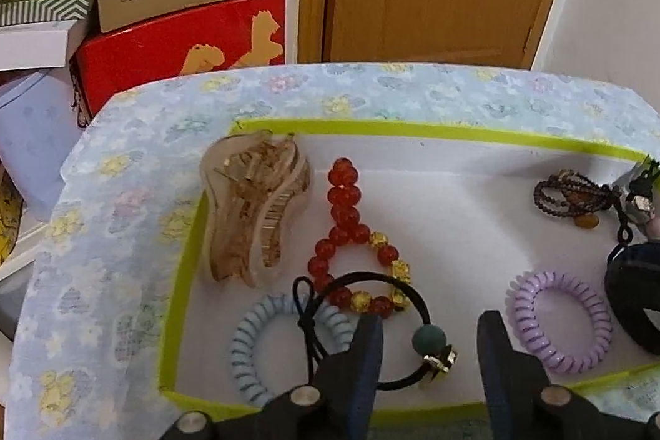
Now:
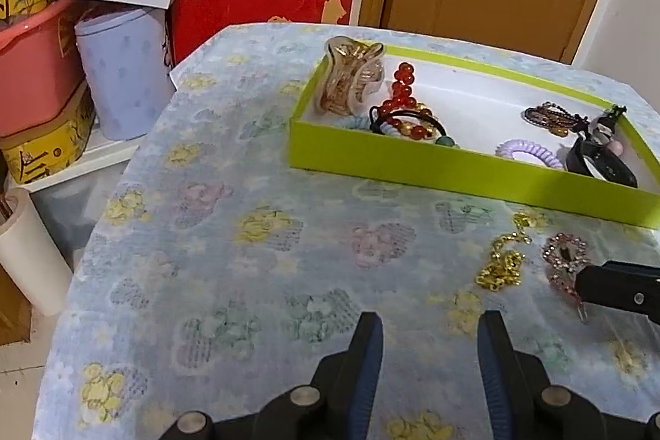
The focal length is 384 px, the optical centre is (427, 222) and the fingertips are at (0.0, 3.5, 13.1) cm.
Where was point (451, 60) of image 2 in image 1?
[415, 128]
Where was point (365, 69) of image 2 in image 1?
[277, 189]
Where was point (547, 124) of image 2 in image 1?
[568, 212]
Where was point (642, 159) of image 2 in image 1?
out of view
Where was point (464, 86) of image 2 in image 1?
[439, 163]
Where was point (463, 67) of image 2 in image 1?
[434, 136]
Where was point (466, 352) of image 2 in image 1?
out of view
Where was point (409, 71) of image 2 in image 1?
[351, 171]
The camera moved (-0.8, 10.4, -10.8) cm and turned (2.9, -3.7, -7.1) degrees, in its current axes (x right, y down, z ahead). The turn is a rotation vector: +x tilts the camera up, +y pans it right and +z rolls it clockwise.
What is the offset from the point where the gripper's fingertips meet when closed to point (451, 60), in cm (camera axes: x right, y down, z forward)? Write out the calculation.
In image 1: (415, 128)
Lens distortion: too large to triangulate
Depth by eye ≈ 32.5 cm
Right of the camera ≈ 2.2 cm
Down from the camera ≈ -14.6 cm
Offset = (right, down, depth) - fingertips = (2.2, -14.6, 32.5) - (0.0, 3.5, 13.1) = (2.2, -18.1, 19.4) cm
If I closed now, would that point be between the fingertips? no
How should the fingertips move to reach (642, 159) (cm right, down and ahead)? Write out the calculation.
In image 1: out of view, so can't triangulate
Depth by eye ≈ 29.6 cm
Right of the camera ≈ 18.9 cm
Down from the camera ≈ -5.5 cm
Offset = (right, down, depth) - fingertips = (18.9, -5.5, 29.6) - (0.0, 3.5, 13.1) = (18.9, -9.0, 16.5) cm
If I closed now, would that point be between the fingertips? no
